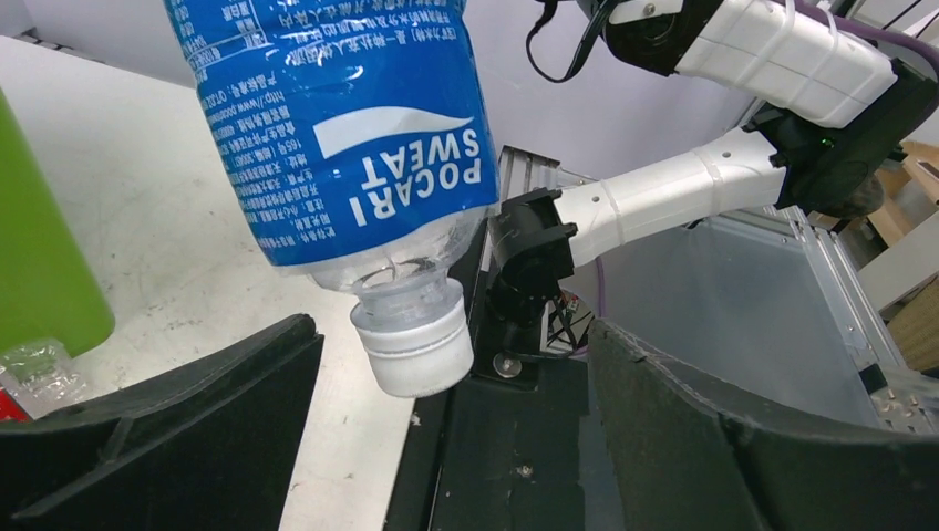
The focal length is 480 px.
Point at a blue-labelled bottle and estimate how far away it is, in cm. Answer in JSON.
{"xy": [337, 82], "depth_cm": 9.8}
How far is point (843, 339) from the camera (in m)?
0.648
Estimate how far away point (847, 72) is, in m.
0.331
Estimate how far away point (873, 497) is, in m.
0.046
